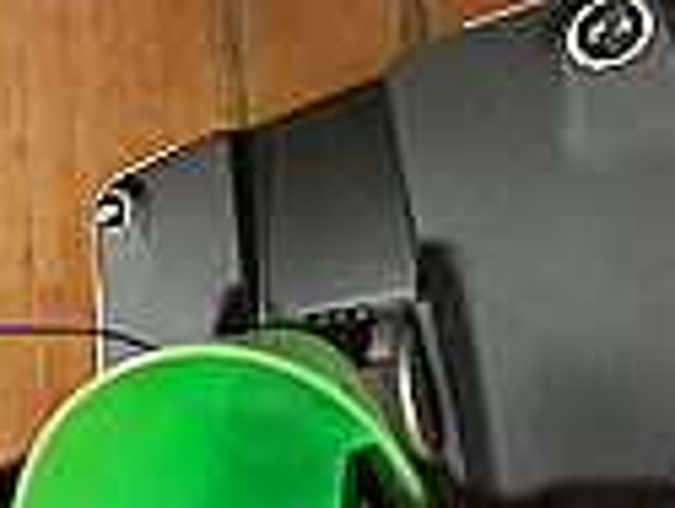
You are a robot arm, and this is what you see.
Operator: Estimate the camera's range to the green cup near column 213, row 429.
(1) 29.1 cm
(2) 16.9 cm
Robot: 2
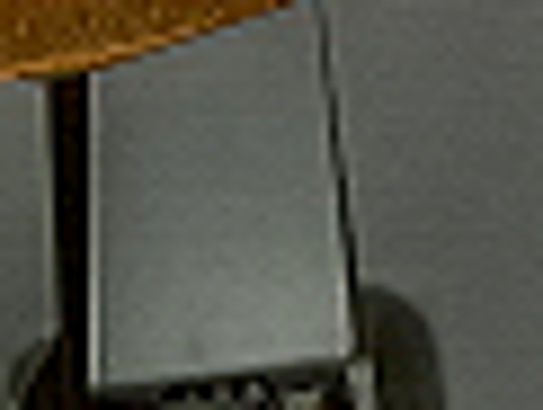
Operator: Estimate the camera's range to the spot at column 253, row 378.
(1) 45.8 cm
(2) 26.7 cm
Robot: 1
